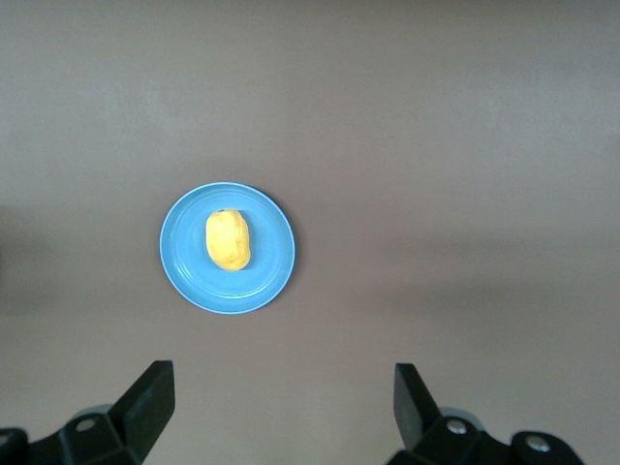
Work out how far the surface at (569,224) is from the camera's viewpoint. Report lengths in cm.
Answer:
55.7 centimeters
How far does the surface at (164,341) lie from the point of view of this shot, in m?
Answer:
0.602 meters
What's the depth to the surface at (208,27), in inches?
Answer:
20.3 inches
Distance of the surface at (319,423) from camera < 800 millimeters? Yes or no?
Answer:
yes
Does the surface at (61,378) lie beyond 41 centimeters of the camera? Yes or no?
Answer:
yes
